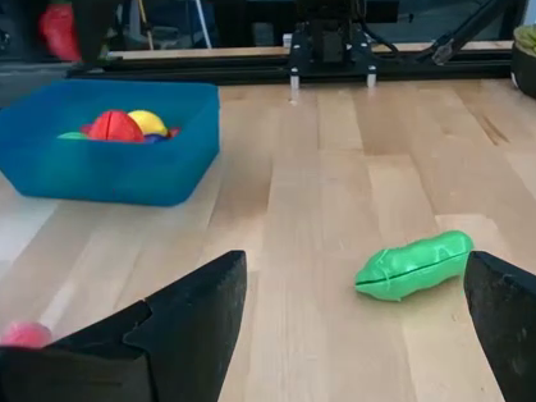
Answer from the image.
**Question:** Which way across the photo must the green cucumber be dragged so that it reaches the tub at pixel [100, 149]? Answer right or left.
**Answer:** left

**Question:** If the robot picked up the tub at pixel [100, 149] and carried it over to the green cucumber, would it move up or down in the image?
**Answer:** down

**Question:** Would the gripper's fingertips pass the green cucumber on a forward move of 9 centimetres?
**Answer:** no

